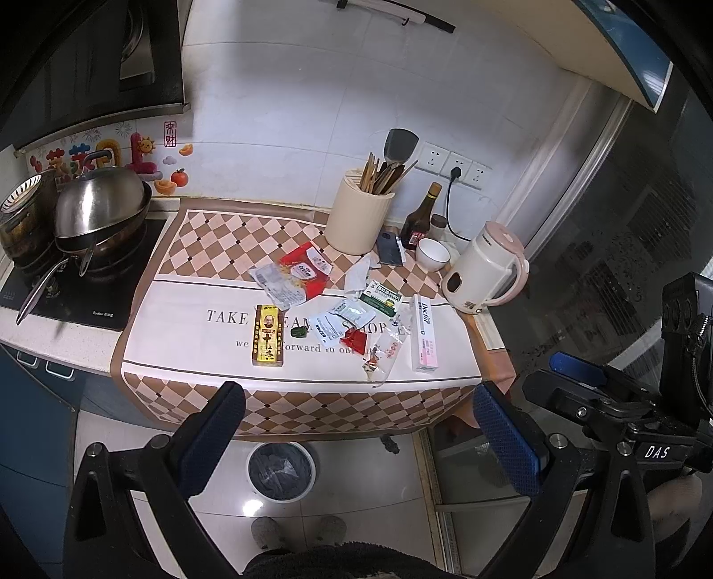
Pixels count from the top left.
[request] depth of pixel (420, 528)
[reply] Close to 34.3 inches.
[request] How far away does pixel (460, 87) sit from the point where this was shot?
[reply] Close to 21.3 inches.
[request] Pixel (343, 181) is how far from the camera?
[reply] It's about 26.2 inches away.
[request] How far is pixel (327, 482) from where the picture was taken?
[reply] 37.0 inches or so.
